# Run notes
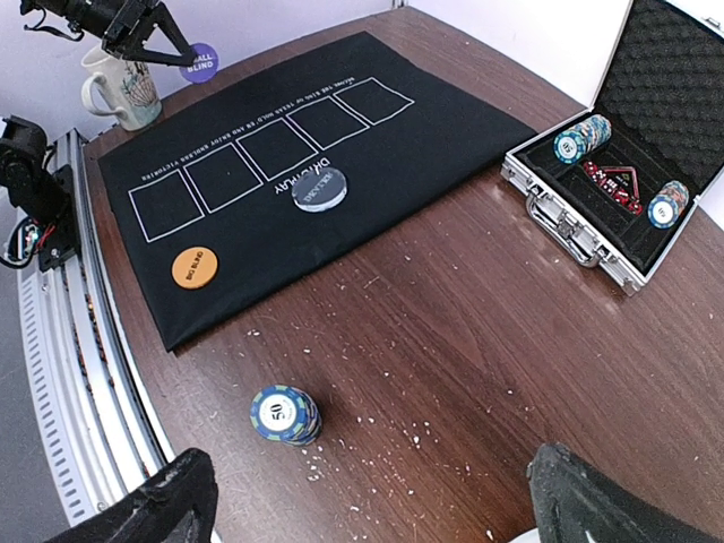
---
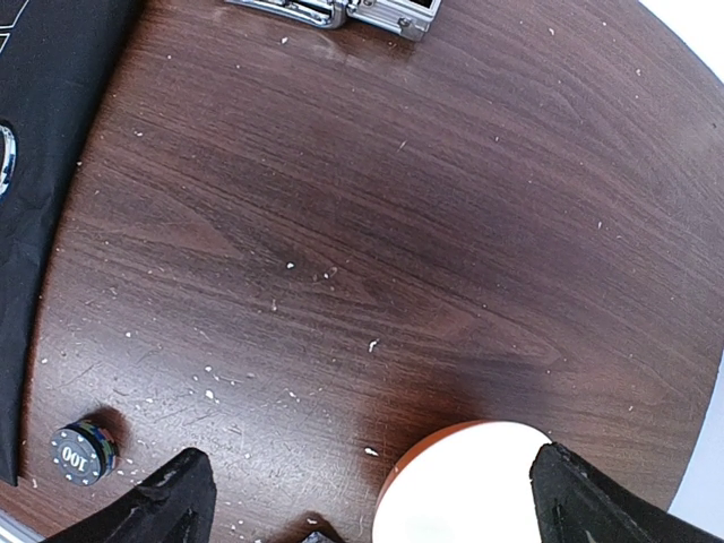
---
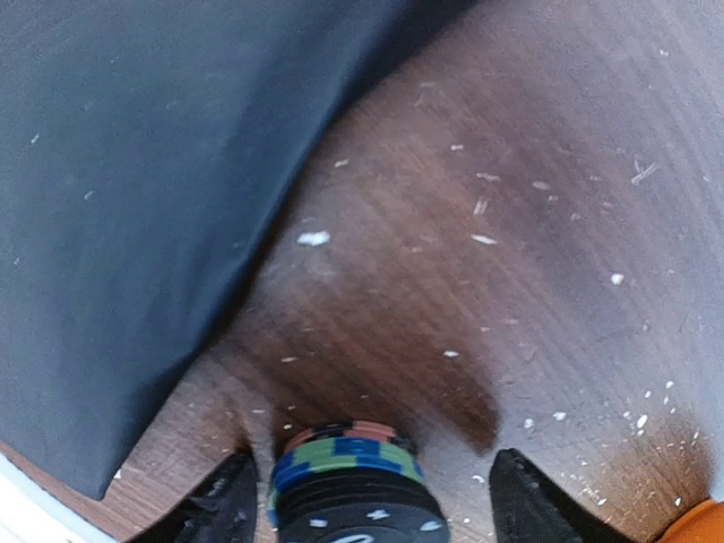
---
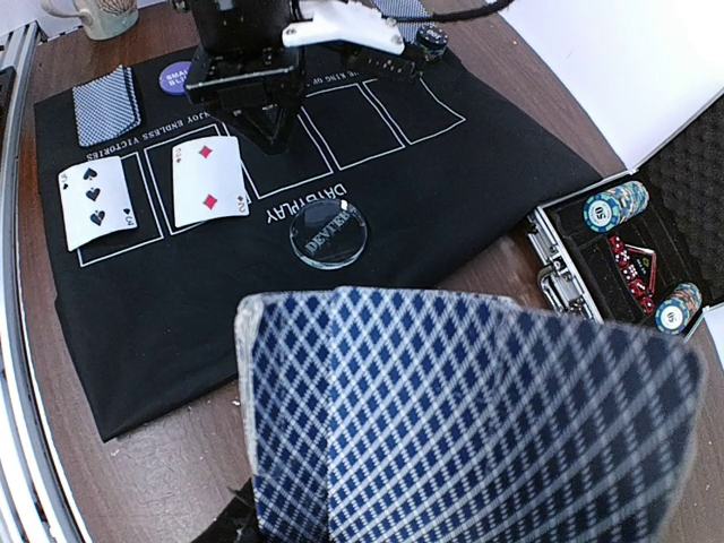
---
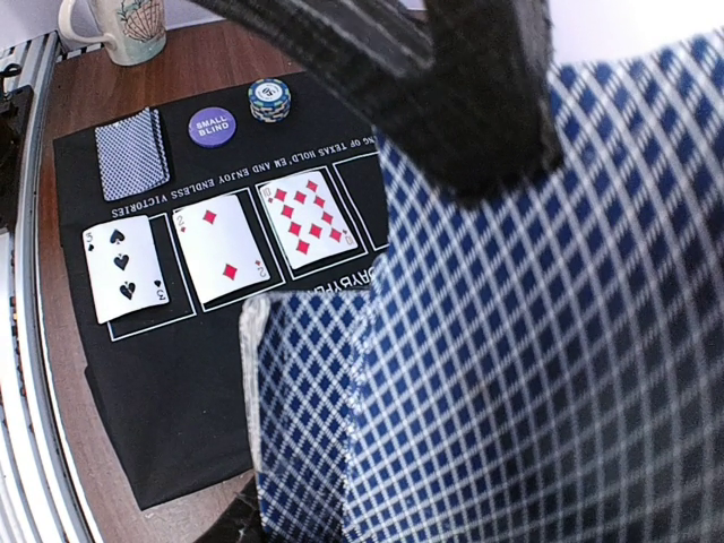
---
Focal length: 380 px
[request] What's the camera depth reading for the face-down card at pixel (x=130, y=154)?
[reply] Approx. 29.8 cm
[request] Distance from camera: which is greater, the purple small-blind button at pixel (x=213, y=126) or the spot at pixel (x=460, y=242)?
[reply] The purple small-blind button at pixel (x=213, y=126)
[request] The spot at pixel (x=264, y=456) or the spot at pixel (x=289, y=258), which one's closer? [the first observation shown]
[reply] The spot at pixel (x=264, y=456)
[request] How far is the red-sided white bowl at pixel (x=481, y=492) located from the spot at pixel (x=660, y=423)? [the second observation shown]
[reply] Approx. 23.5 cm
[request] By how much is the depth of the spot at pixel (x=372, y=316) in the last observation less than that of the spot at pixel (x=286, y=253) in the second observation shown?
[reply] 15.3 cm
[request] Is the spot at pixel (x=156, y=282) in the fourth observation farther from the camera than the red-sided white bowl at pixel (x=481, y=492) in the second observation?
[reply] Yes
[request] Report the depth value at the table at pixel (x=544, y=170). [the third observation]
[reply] Approx. 7.1 cm
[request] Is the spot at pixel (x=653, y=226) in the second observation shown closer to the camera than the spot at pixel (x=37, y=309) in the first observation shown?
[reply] Yes
